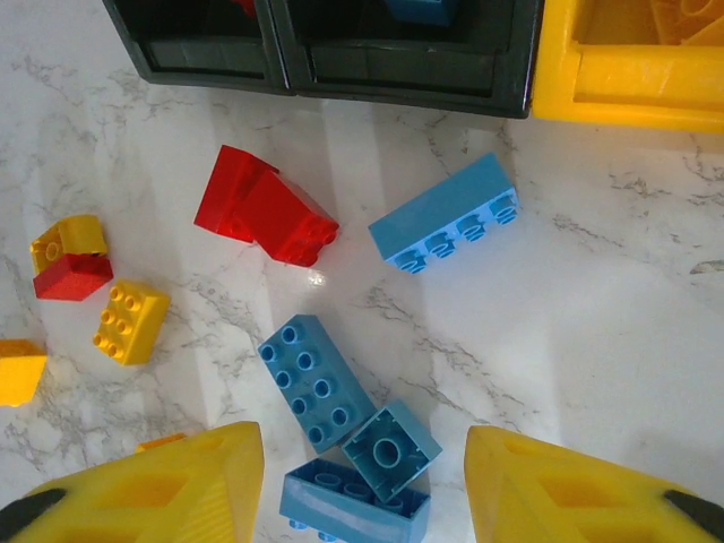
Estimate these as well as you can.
### To have a horizontal scan of the image reach the yellow brick at pixel (130,322) only after the long blue brick at pixel (444,214), should it begin at the left or right edge? Return JSON.
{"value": "right"}

### Approaching the yellow brick at pixel (130,322) to sweep it apart from the long blue brick at pixel (444,214): come at it from the left or right, in camera terms? Return JSON.
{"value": "right"}

